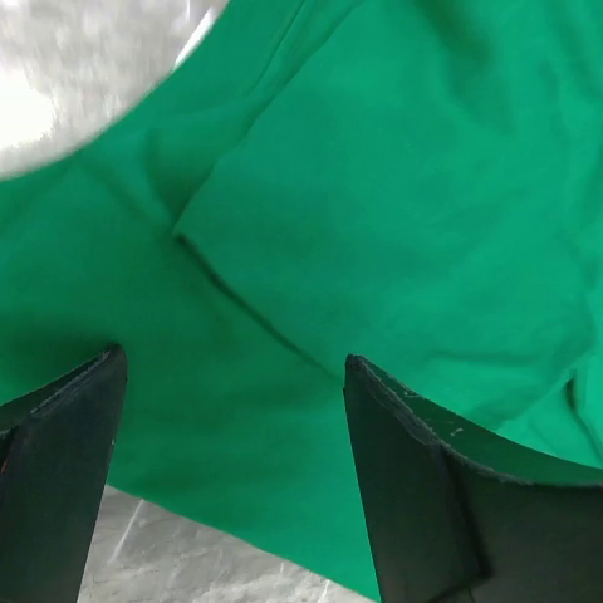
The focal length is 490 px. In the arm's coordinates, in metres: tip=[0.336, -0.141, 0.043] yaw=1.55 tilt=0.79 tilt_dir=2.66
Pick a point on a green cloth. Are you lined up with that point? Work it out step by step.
Green cloth: at (396, 182)
Going straight down, the gripper lands at: (208, 343)
Offset right in the image ≈ 0.077 m
Offset up in the image ≈ 0.057 m
Image right, in the arm's axes = (cos(yaw), sin(yaw)) = (cos(1.55), sin(1.55)) = (0.021, 1.000)
Image up, in the arm's axes = (-sin(yaw), cos(yaw)) = (-1.000, 0.021)
Move = offset right × image right + offset up × image up = 0.077 × (0.021, 1.000) + 0.057 × (-1.000, 0.021) = (-0.055, 0.078) m
Target = tip + move = (0.336, -0.141) + (-0.055, 0.078) = (0.281, -0.063) m
Distance to move = √((-0.055)² + 0.078²) = 0.095 m
Lined up (within 0.02 m)? 0.095 ≥ 0.02, so no
